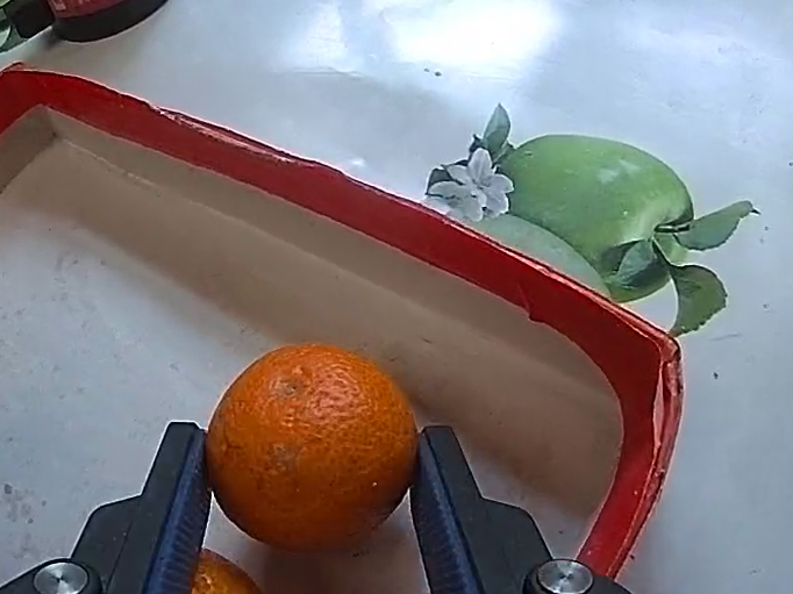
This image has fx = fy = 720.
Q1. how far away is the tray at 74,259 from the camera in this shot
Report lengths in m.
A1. Approximately 0.189 meters

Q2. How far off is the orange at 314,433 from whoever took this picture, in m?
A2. Approximately 0.108 meters

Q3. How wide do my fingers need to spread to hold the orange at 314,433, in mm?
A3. Approximately 33 millimeters

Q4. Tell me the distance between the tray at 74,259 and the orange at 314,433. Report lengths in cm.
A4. Approximately 10.7 centimeters

